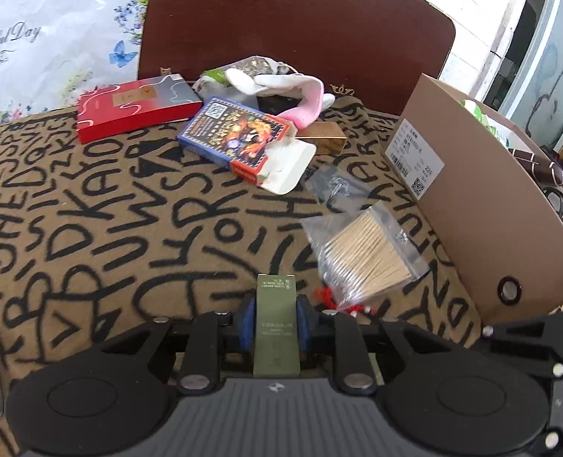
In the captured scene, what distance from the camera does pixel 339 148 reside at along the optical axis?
0.289 meters

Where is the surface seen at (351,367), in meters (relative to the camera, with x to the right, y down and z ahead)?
(0.018, 0.036, 0.064)

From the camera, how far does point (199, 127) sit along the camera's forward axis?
9.41 inches

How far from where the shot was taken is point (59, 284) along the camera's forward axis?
0.135 m

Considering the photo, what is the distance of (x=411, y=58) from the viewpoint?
375mm

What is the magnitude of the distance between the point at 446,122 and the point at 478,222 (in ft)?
0.333

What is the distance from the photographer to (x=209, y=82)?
0.257 metres

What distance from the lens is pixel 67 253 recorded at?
0.496ft

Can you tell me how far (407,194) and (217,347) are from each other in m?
0.277

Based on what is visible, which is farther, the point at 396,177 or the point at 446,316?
the point at 396,177

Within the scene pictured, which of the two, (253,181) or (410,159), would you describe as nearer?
(253,181)

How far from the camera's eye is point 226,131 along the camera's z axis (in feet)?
0.779

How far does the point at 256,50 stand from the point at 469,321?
0.405 m

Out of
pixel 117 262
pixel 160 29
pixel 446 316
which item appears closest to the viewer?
pixel 117 262

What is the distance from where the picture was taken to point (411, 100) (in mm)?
264

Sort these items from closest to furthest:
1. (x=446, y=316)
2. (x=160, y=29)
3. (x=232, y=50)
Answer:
(x=446, y=316), (x=160, y=29), (x=232, y=50)

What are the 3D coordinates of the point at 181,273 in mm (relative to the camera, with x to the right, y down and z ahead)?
(-64, 29, 169)

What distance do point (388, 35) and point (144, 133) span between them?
385 millimetres

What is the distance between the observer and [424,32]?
33.7cm

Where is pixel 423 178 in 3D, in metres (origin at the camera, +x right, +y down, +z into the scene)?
(0.152, -0.053, 0.266)

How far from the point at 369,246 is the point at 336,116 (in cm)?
22.4

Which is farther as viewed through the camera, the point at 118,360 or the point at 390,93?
the point at 390,93

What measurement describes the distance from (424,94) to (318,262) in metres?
0.216
